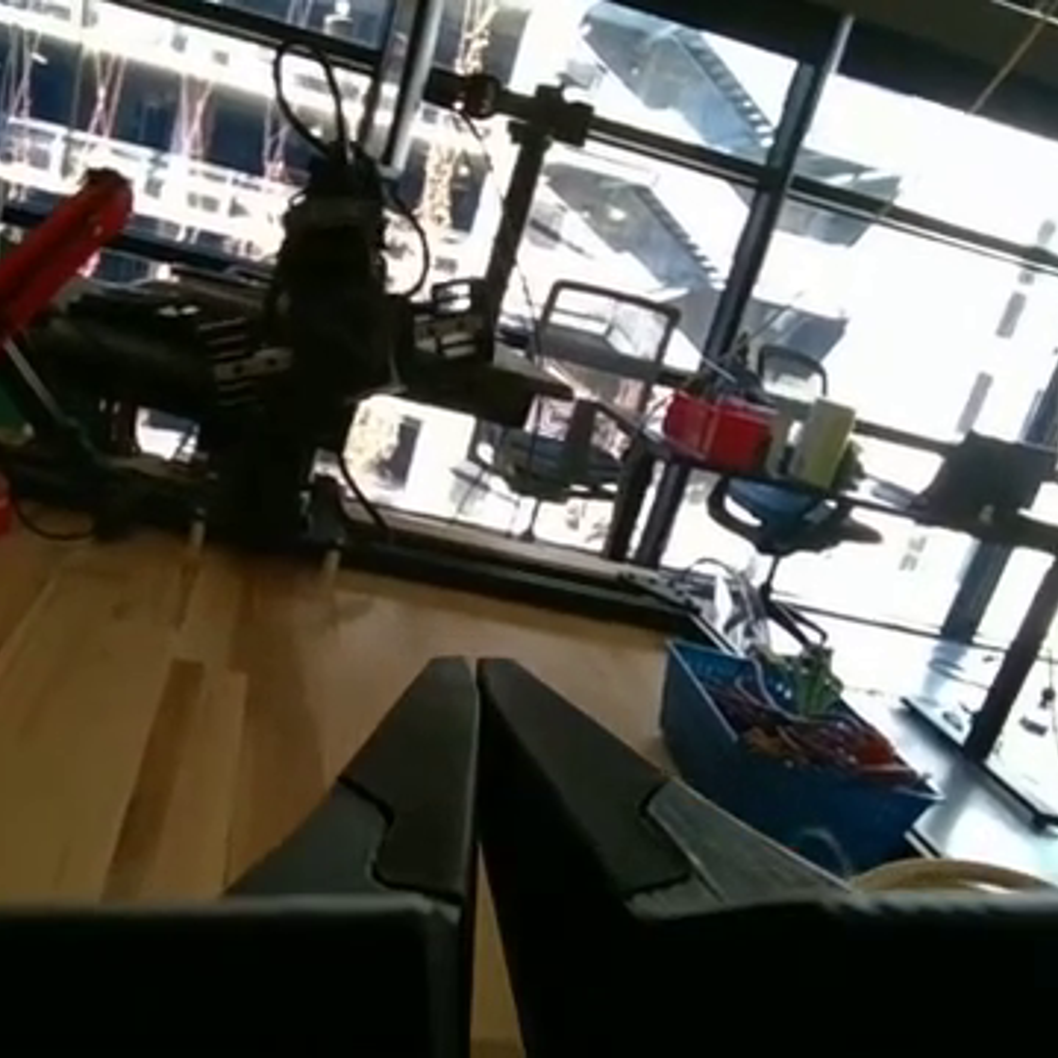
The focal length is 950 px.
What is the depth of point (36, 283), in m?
0.681
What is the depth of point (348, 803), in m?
0.070
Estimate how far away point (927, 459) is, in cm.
368.0
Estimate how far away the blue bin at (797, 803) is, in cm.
51.2
